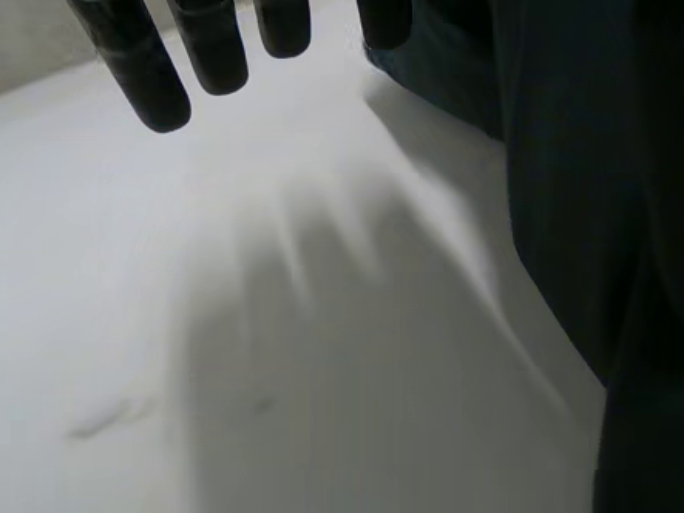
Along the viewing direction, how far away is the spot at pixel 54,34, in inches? 25.4
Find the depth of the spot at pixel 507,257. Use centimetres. 18.7
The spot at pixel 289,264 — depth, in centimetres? 22.2
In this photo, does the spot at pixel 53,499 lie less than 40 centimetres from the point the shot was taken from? Yes.
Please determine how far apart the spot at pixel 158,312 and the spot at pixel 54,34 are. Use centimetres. 54.1
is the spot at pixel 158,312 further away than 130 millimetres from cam Yes.
